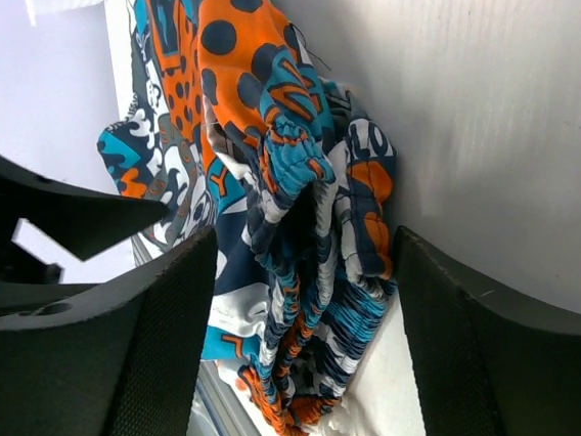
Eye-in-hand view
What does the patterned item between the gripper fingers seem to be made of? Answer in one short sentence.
It seems to be made of soft fabric.
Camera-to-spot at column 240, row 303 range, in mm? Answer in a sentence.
The distance from the camera to the spot at column 240, row 303 is 158 millimetres.
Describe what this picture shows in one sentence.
A crumpled, brightly patterned cloth in orange, blue, black and white lies on a pale surface, with dark gripper fingers around it.
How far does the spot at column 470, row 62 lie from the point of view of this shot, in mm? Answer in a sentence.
The distance from the camera to the spot at column 470, row 62 is 107 millimetres.
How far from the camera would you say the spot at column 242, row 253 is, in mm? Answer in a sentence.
As far as I can tell, the spot at column 242, row 253 is 157 millimetres from the camera.
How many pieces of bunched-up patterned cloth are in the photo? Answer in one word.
One
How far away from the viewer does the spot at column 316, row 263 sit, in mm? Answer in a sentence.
The spot at column 316, row 263 has a depth from the camera of 130 millimetres.
